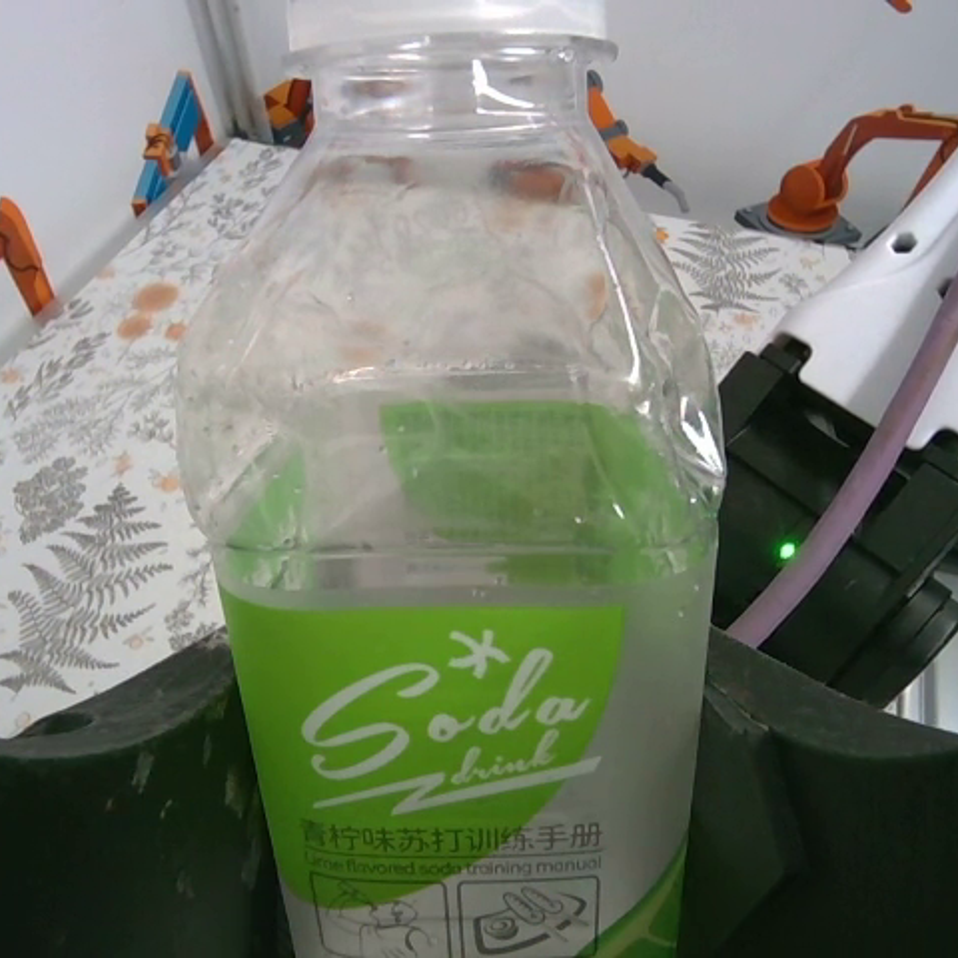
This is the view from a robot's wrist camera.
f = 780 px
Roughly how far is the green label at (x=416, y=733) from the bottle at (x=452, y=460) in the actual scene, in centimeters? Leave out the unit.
2.7
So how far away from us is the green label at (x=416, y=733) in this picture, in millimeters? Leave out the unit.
75
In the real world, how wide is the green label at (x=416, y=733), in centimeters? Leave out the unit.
3.6
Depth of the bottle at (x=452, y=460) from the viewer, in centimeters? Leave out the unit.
7.0
